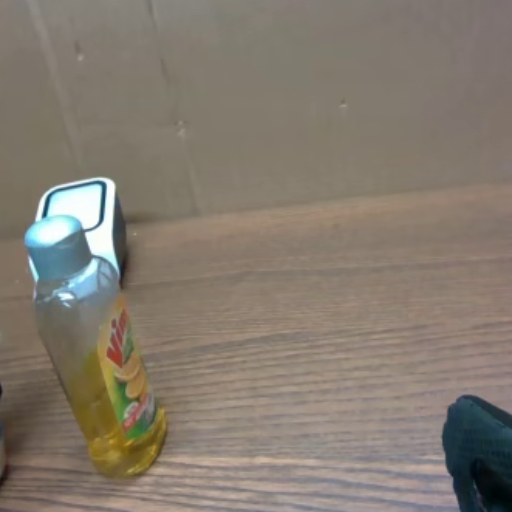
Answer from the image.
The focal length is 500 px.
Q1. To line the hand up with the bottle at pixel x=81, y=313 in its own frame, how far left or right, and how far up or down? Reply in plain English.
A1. It's 66 mm to the left and 75 mm down.

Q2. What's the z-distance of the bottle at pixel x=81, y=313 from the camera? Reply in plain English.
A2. Roughly 263 mm.

